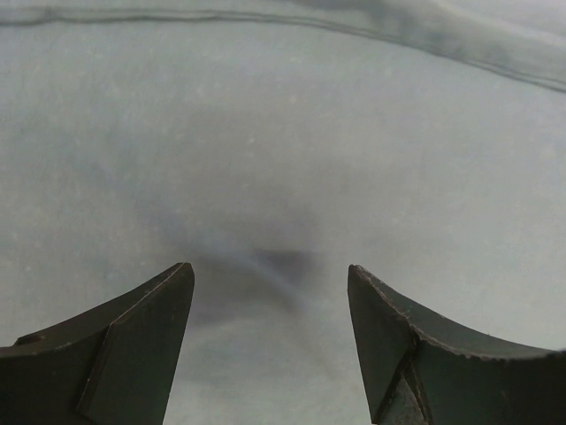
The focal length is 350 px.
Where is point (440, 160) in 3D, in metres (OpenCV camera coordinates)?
(0.080, -0.029, 0.181)

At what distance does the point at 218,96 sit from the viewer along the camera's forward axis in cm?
15.6

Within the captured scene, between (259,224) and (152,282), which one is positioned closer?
(152,282)

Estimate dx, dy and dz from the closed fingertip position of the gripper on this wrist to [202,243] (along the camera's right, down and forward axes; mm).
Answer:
(-33, -11, 18)

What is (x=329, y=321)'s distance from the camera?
186mm

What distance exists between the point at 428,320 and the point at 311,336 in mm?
109

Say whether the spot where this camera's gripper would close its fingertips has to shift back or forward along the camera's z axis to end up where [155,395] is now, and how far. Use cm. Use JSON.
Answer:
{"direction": "back", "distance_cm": 4.3}

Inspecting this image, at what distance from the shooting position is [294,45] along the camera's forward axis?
15.8 cm

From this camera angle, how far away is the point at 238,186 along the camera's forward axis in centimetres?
16.5

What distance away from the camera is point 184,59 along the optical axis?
151 mm

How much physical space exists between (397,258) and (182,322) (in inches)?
4.53

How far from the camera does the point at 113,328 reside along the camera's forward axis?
0.080m

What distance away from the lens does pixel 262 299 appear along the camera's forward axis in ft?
0.580

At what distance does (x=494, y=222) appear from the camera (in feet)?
0.636

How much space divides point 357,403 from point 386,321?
13.2cm

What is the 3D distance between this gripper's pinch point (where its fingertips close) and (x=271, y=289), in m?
0.032

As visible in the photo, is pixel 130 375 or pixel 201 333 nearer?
pixel 130 375

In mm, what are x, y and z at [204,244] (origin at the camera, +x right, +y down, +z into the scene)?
(-41, 14, 167)

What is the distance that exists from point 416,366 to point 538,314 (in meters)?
0.190

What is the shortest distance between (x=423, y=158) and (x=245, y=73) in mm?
99

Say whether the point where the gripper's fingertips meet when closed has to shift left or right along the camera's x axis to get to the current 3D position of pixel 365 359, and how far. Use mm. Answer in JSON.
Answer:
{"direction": "right", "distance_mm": 34}

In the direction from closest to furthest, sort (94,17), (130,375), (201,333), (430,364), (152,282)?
(430,364) → (130,375) → (152,282) → (94,17) → (201,333)

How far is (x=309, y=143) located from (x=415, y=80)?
0.063 m

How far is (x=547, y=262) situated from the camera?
8.08 inches

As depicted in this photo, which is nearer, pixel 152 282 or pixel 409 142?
pixel 152 282

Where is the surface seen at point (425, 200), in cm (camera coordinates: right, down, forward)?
(7.3, -0.8, 18.4)

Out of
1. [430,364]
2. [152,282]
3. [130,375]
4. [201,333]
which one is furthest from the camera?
[201,333]
